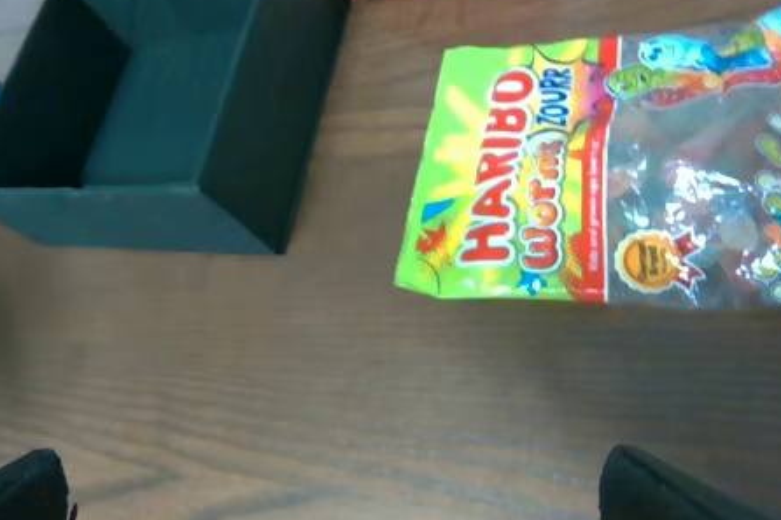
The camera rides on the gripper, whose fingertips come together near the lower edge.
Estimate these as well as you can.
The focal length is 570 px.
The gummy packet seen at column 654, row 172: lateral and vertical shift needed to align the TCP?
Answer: 0.132 m right and 0.019 m up.
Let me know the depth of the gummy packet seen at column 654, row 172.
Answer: Approx. 0.227 m.
